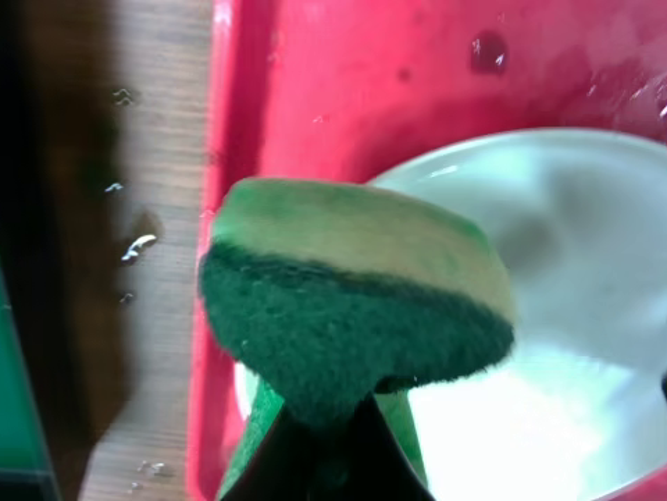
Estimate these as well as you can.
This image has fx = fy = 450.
> camera to point (x=520, y=251) distance pls
Answer in inches. Format: JSON
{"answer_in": 6.1}
> For my depth test, please say which of point (x=581, y=98) and point (x=261, y=462) is the farther object. Format: JSON
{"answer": "point (x=581, y=98)"}
> Find the distance between point (x=525, y=183) and the camera. Answer in inches. Format: JSON
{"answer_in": 5.6}
> How far would I have to move to get from point (x=525, y=183) to point (x=520, y=251) in a straight line? Answer in inches. Format: JSON
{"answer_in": 1.0}
> Tell me how far into the scene point (x=59, y=88) sits, measured from the camera. Answer in inches. Format: JSON
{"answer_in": 5.3}
> How far does point (x=285, y=231) lie from the point of view of this shot? Answer in inches. Format: JSON
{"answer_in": 2.7}
> Where along the depth axis is point (x=291, y=412), counting from the camera? Answer in inches. Format: JSON
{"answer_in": 3.1}
